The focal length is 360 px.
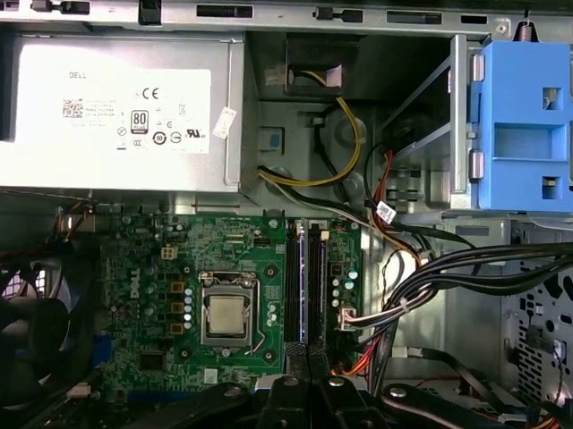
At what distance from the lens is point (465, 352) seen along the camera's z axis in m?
0.333

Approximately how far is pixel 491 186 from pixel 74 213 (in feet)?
0.916

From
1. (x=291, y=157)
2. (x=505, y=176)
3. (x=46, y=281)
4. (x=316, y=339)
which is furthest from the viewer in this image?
(x=291, y=157)

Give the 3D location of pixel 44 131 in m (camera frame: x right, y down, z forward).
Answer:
(-0.121, -0.043, 0.176)

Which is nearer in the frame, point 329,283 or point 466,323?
point 329,283

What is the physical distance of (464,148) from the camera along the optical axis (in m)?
0.170

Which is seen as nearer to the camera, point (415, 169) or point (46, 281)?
point (46, 281)

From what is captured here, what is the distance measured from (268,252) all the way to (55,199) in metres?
0.168

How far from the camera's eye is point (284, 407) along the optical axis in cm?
9.3

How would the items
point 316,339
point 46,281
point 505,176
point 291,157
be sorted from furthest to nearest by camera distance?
point 291,157
point 316,339
point 46,281
point 505,176

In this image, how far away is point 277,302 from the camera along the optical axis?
1.031ft

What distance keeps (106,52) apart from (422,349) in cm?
28.4

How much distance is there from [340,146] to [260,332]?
18.2 cm

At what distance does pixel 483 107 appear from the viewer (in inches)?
6.70

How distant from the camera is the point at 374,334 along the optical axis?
0.260 metres

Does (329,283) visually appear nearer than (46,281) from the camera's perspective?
No

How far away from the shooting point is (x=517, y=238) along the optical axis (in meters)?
0.328

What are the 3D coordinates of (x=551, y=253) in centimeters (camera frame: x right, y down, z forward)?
(15.8, 2.1, 20.8)

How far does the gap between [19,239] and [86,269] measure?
0.164 ft

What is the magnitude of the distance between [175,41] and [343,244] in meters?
0.208

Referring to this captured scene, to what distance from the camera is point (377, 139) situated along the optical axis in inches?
12.62

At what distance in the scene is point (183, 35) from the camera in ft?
0.578

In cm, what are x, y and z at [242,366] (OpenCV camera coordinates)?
(-3.7, 13.1, 31.2)
